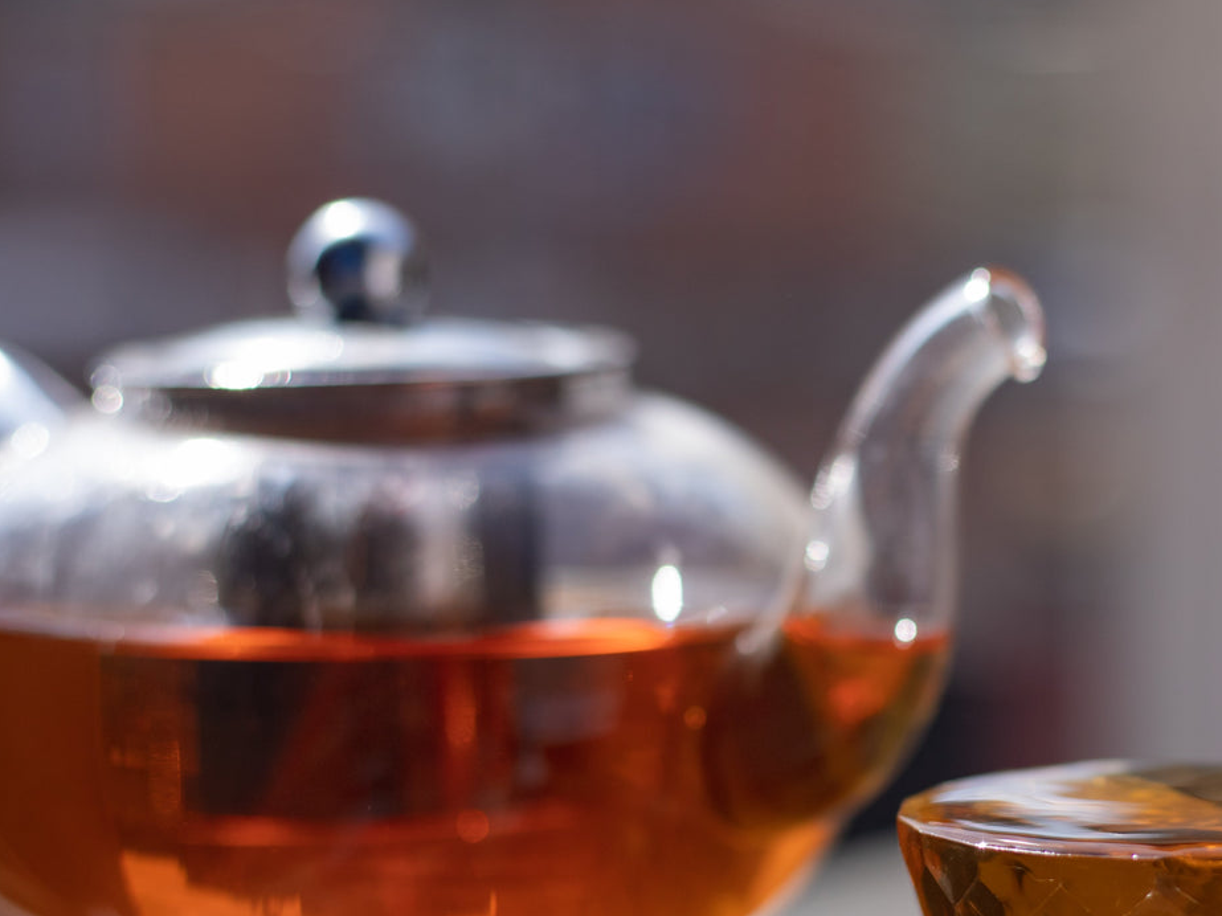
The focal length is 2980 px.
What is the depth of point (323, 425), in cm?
45.6
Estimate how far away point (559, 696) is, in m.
0.431
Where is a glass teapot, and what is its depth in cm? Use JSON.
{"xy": [381, 633], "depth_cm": 43.1}
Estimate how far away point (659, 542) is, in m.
0.461
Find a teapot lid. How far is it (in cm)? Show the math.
Location: (368, 355)
Edges: (98, 363), (629, 359)
Size in the image = sqrt((629 - 98)^2 + (363 - 359)^2) = 531 px
Real size: about 8.3 cm
Depth = focal length * real size / size in the image = 2980 * 8.3 / 531 = 46.6 cm
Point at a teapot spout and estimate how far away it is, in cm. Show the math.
Location: (914, 462)
Edges: (841, 624), (994, 269)
Size in the image = sqrt((994 - 841)^2 + (624 - 269)^2) = 387 px
Real size: about 5.8 cm
Depth = focal length * real size / size in the image = 2980 * 5.8 / 387 = 44.7 cm
